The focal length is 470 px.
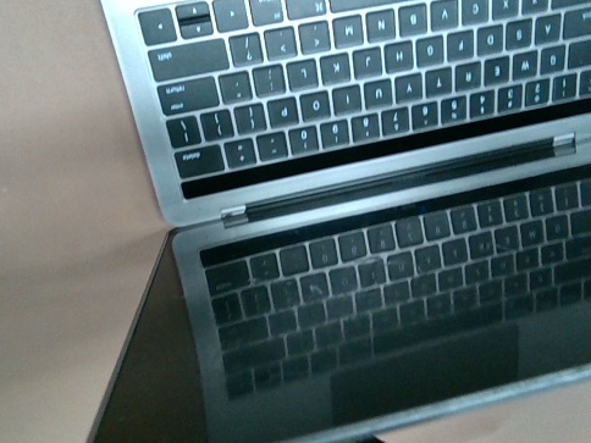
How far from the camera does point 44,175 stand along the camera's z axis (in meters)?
0.260

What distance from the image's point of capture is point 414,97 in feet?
0.922

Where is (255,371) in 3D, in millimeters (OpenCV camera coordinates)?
(-13, 47, 149)

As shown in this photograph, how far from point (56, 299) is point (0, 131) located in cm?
10.7

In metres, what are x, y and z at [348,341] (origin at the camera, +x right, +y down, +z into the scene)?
(0.018, 0.041, 0.162)

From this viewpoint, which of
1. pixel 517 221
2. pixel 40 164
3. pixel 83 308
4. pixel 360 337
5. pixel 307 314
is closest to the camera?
pixel 360 337

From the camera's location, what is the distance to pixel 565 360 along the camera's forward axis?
133mm

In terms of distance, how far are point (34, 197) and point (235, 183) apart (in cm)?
11.4

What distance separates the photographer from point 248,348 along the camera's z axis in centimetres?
16.3

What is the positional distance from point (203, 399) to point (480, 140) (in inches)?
9.53

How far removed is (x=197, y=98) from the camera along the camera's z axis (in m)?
0.255

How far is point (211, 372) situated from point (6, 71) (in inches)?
7.69

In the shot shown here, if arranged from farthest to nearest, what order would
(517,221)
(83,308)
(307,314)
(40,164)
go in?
(83,308)
(40,164)
(517,221)
(307,314)

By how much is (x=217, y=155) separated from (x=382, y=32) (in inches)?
4.53

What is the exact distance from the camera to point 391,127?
285mm

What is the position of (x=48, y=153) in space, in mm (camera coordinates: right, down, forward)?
(-137, -38, 256)

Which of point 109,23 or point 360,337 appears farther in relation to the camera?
point 109,23

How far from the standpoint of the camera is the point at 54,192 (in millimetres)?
265

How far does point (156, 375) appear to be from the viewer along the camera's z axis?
149 mm

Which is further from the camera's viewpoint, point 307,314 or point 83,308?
point 83,308

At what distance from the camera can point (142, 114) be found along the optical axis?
252 millimetres

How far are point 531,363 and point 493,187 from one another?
15.6cm

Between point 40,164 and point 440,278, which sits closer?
point 440,278
